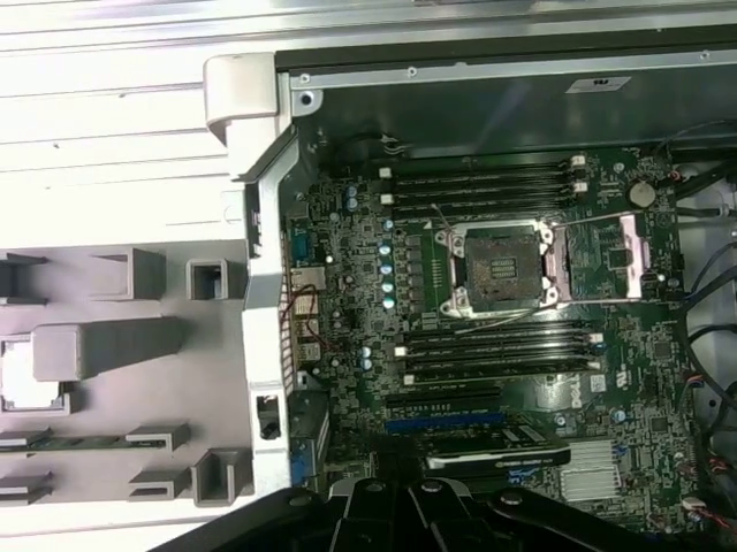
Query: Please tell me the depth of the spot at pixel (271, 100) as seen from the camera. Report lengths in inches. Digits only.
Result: 8.3
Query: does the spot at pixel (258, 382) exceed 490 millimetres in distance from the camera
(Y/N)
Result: N
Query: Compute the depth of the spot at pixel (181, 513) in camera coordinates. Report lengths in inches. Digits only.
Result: 14.5
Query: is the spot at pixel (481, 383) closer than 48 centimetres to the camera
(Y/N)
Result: Y
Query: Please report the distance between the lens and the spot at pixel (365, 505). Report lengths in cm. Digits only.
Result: 10.7
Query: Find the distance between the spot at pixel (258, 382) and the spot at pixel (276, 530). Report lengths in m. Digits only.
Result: 0.111
